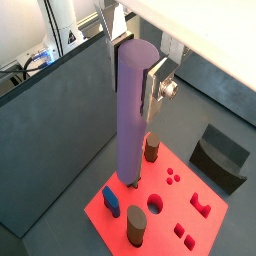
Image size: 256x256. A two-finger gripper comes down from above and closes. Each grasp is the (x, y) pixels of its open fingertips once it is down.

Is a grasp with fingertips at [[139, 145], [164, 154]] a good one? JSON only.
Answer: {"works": true}

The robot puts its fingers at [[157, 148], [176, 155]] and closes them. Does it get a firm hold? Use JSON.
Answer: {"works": false, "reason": "finger_hits_object"}

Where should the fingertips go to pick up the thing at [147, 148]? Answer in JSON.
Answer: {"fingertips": [[141, 146], [162, 153]]}

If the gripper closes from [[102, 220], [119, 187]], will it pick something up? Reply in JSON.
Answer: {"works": true}

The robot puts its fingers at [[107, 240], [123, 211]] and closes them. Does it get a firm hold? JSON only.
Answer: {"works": false, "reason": "blocked"}

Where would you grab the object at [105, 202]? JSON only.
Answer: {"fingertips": [[105, 212], [118, 194]]}

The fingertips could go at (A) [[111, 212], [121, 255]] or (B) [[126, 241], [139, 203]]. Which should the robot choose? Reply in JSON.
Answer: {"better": "B", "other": "misses"}

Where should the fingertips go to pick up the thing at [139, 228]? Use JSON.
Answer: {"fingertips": [[123, 230], [148, 217]]}

